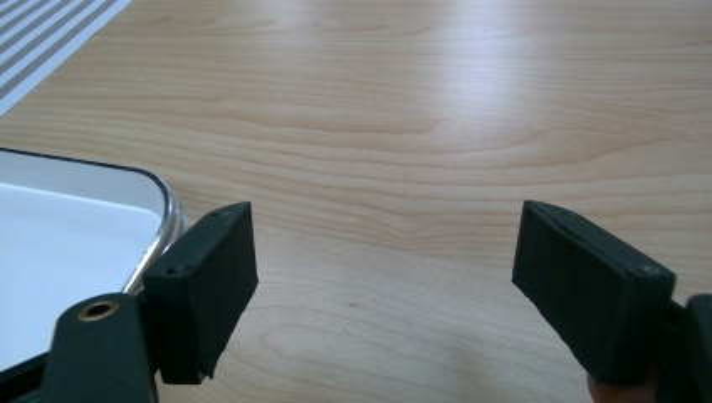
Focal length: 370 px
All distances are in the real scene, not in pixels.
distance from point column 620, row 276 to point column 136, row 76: 28 centimetres
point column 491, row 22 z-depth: 25 centimetres
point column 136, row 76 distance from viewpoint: 25 centimetres
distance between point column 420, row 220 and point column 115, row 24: 30 centimetres
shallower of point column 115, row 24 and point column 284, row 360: Point column 284, row 360
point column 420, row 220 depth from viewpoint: 16 centimetres
